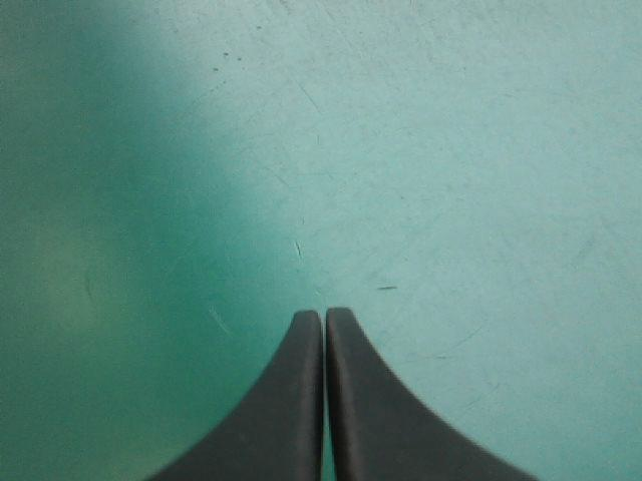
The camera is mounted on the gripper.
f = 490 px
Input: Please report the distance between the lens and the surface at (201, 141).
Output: roughly 0.297 m
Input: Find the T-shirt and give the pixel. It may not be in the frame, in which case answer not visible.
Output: not visible
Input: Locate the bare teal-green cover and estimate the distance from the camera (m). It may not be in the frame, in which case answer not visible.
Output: (451, 149), 0.278 m
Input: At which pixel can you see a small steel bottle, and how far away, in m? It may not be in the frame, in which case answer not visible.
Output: not visible
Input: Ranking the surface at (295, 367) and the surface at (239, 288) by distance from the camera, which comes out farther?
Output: the surface at (239, 288)
